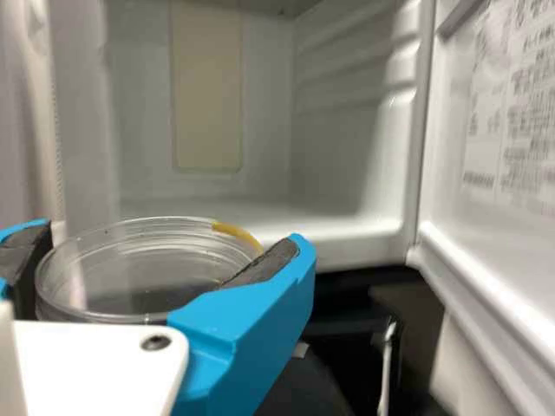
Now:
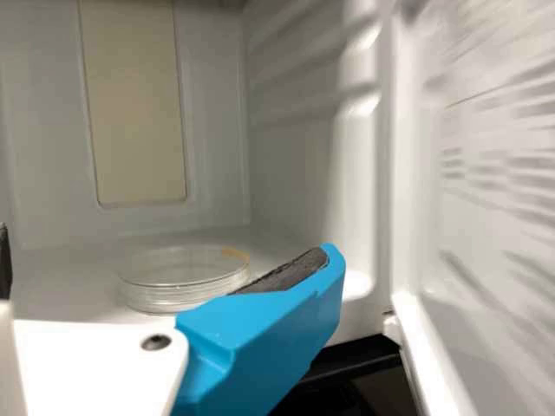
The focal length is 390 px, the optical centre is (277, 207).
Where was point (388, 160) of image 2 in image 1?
[419, 136]
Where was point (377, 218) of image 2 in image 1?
[409, 177]
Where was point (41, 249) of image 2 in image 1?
[126, 200]
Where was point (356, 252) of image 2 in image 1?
[391, 202]
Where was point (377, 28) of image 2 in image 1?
[418, 43]
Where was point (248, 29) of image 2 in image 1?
[299, 33]
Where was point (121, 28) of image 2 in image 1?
[200, 26]
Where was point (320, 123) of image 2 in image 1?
[365, 110]
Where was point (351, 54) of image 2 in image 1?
[396, 59]
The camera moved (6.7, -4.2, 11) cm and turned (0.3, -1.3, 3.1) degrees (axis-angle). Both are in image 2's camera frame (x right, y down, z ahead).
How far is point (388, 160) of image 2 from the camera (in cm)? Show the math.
In image 1: (419, 136)
Lens distortion: small
Corrected for the turn = (419, 136) rotated by (-0.3, 1.3, -3.1) degrees = (425, 130)
Shift in x = 425 - 388 = 37 px
Pixels from centre = 425 - 277 = 148 px
Depth = (focal length * move right - pixels from centre * move ahead) / shift = (390 * 6.7 - 148 * 11) / 37 = (2613 - 1628) / 37 = 985 / 37 = 26.6 cm
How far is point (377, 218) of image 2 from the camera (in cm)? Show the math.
In image 1: (409, 177)
Lens distortion: small
Corrected for the turn = (409, 177) rotated by (-0.3, 1.3, -3.1) degrees = (417, 171)
Shift in y = 171 - 218 = -47 px
Pixels from centre = 171 - 207 = -36 px
Depth = (focal length * move down - pixels from centre * move ahead) / shift = (390 * (-4.2) - (-36) * 11) / (-47) = (-1638 - (-396)) / (-47) = -1242 / (-47) = 26.4 cm
